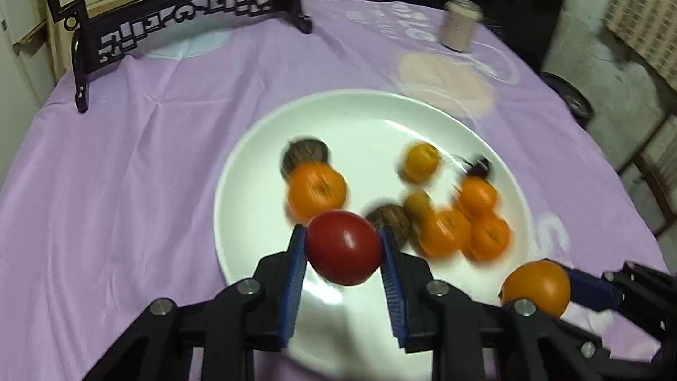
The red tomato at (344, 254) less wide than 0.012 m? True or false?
false
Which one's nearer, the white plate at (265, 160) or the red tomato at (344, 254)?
red tomato
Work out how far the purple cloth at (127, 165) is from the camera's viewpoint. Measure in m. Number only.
0.231
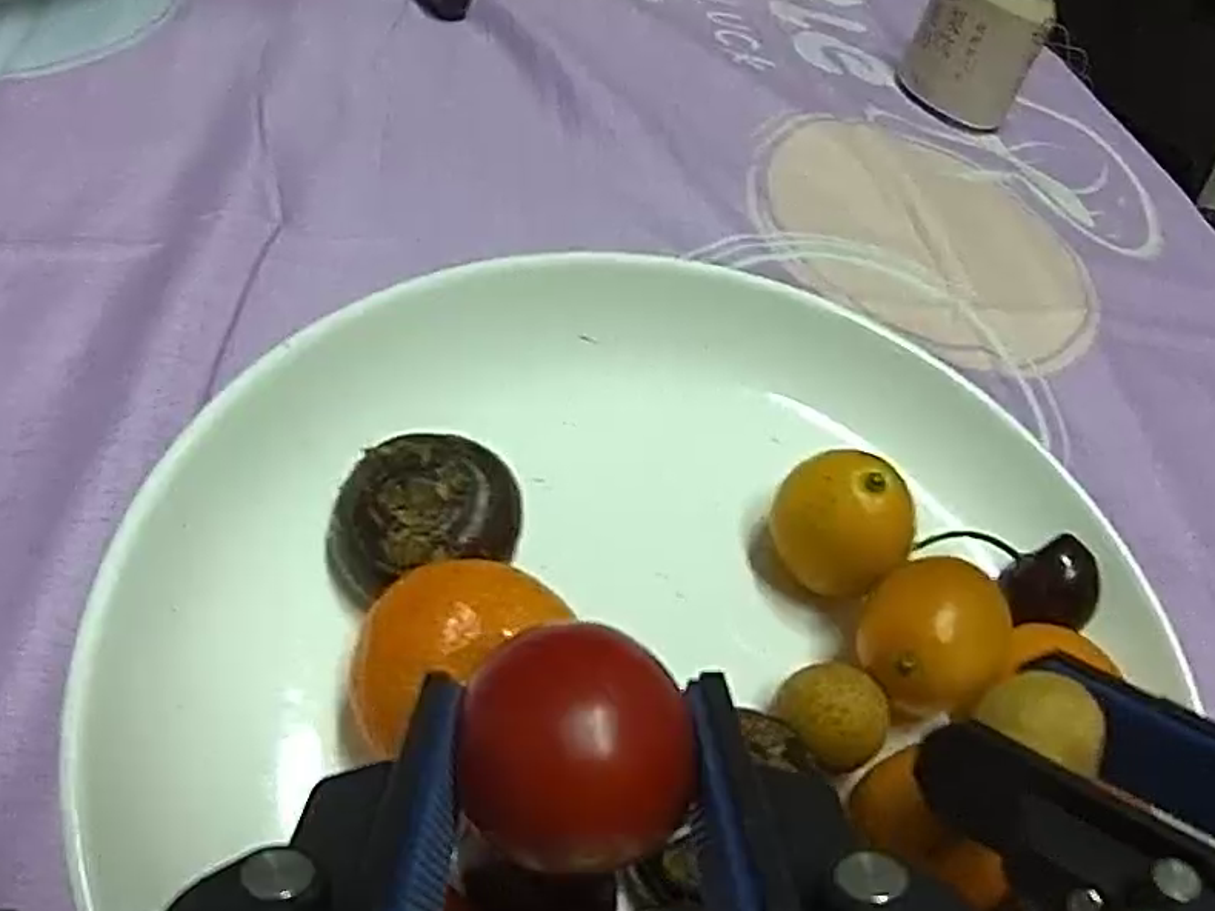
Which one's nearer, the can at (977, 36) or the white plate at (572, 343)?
white plate
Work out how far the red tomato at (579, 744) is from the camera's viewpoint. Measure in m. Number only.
0.103
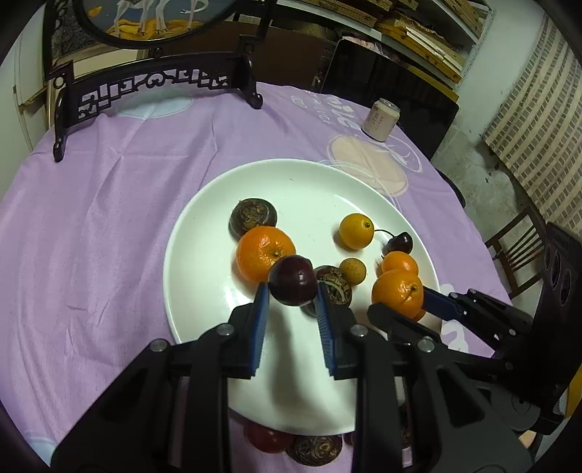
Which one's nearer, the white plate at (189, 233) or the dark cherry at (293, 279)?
dark cherry
